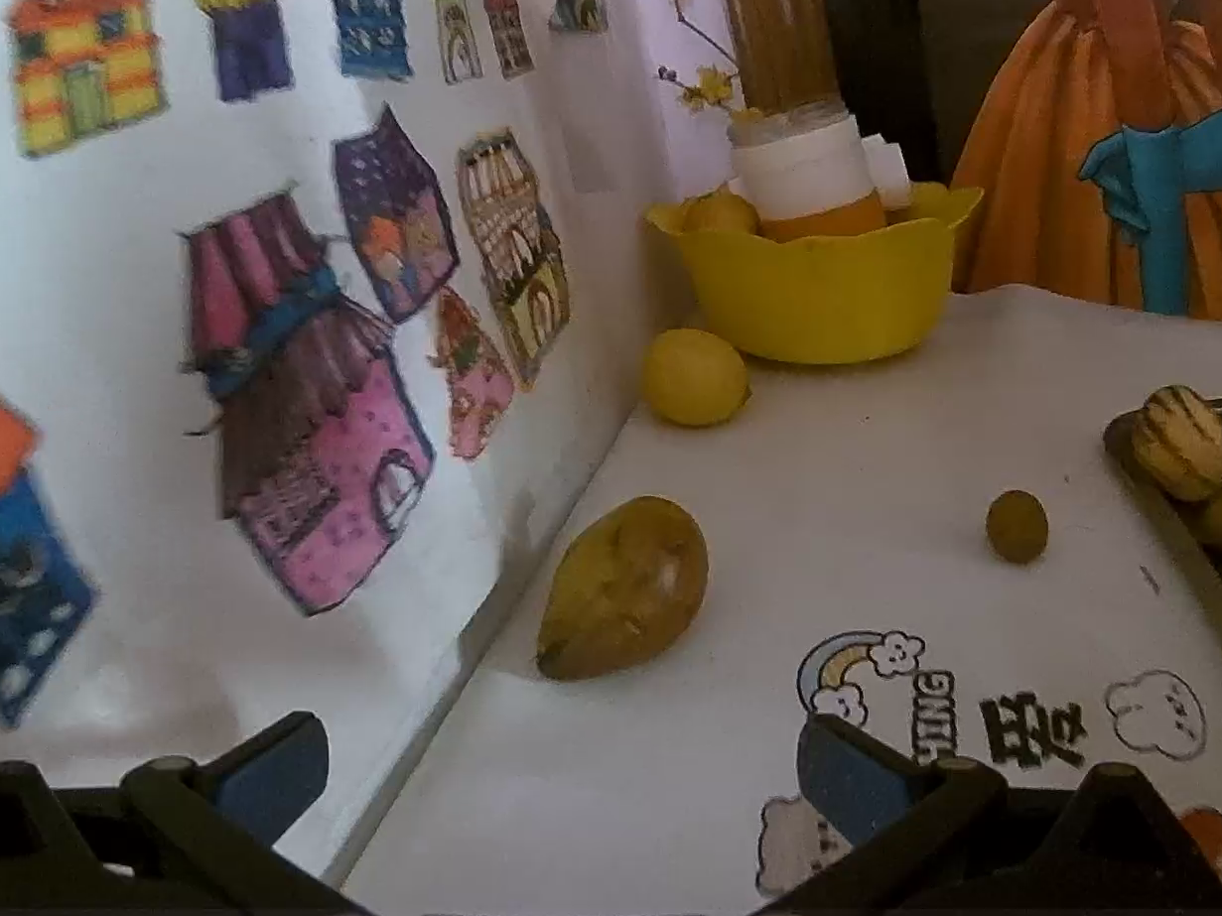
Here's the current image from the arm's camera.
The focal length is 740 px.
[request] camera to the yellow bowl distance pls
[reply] 37.7 centimetres
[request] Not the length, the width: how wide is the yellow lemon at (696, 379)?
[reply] 5.8 centimetres
